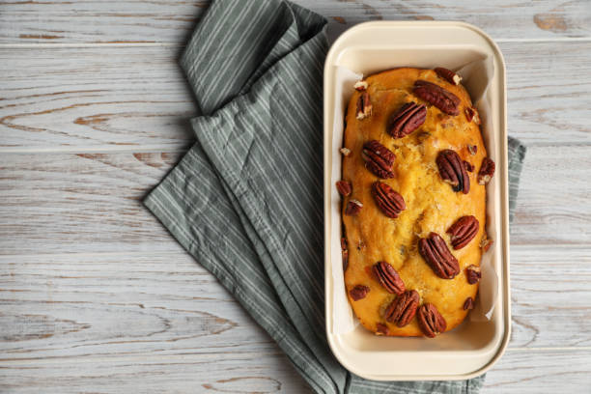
- est. distance the spot at x=10, y=166 to the baked bread seen at x=412, y=201: 33.3 centimetres
- the ceramic baking dish seen at x=471, y=334 / the spot at x=266, y=22 distance: 29.2 centimetres
- the ceramic baking dish seen at x=471, y=334 distance to camera: 52.5 centimetres
- the pecan nut seen at x=437, y=97 to the nut topping seen at x=438, y=256 straight line: 11.4 centimetres
